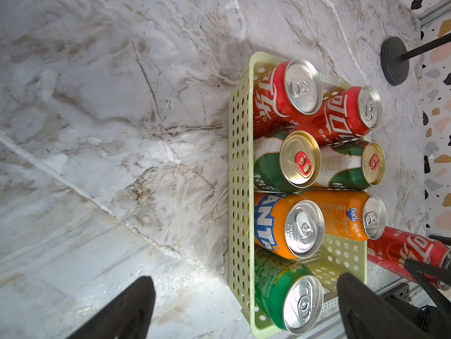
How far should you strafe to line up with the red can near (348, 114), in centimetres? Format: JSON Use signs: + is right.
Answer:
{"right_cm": 13.2}
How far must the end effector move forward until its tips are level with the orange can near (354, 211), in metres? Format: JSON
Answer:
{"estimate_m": 0.139}
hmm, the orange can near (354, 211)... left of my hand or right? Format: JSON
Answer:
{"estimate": "right"}
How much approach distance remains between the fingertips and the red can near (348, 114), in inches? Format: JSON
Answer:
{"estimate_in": 7.3}
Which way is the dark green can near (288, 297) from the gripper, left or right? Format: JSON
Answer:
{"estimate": "right"}
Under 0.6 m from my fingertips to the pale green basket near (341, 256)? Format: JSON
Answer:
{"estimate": true}
